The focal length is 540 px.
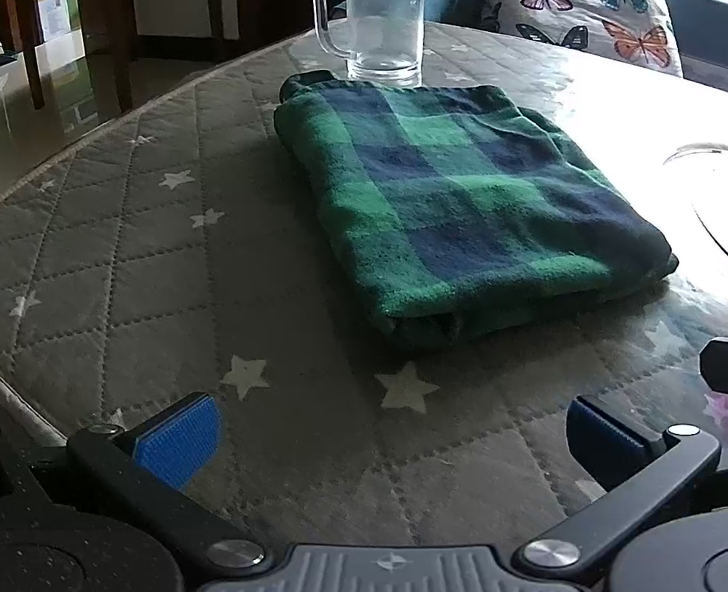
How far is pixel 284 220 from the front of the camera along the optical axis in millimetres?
309

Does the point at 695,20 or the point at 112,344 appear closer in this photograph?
the point at 112,344

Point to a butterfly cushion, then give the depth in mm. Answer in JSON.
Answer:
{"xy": [587, 6], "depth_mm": 1399}

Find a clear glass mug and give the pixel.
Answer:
(387, 6)

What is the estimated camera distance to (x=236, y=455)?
0.633 ft

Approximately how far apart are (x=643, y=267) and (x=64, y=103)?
9.602 ft

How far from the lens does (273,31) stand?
252.2 cm

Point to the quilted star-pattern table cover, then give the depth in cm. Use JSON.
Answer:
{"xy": [114, 222], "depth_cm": 31.0}

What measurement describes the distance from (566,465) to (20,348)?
25.3 cm

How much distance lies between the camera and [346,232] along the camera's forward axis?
0.236 metres

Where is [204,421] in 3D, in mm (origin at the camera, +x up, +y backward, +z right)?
(-32, -130, -40)

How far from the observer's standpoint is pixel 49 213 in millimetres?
320

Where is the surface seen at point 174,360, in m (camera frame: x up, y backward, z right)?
(-0.029, -0.229, -0.084)

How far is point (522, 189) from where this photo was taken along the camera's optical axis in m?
0.265

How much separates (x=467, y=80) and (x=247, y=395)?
412 mm

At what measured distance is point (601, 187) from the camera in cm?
27.4

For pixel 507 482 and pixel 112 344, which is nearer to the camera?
pixel 507 482

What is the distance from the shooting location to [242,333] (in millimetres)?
241

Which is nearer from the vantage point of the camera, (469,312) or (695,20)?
(469,312)

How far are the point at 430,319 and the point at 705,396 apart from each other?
5.20 inches
